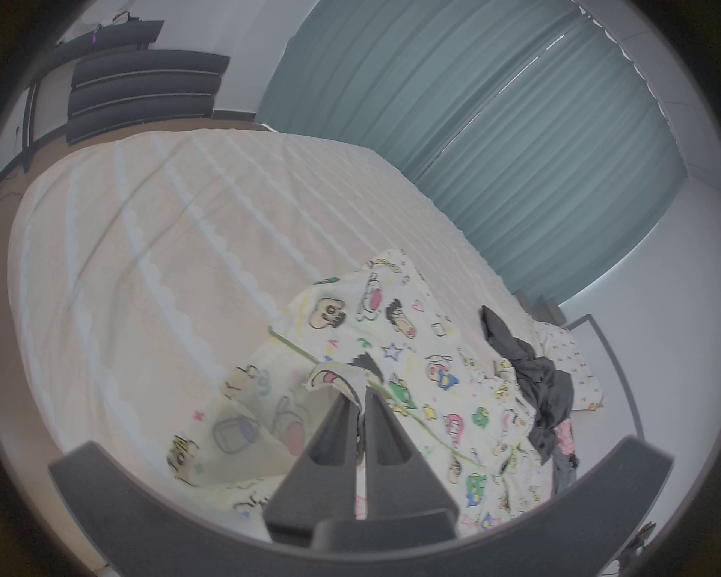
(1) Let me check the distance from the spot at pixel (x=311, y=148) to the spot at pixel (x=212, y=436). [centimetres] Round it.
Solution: 68
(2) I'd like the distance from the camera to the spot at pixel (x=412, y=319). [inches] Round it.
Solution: 11
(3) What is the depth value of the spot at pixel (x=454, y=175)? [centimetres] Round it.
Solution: 117
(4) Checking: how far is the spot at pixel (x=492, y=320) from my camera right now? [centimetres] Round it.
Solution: 46
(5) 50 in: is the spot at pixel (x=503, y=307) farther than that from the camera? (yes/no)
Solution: no
